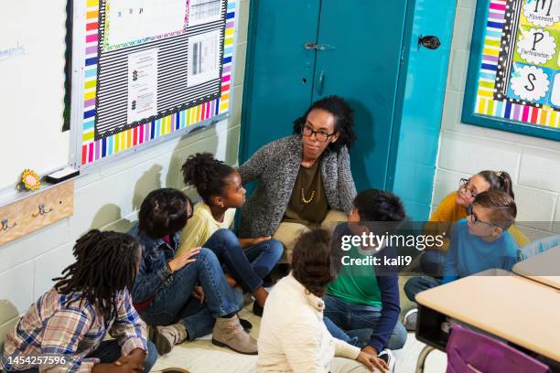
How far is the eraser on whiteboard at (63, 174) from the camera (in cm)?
308.0
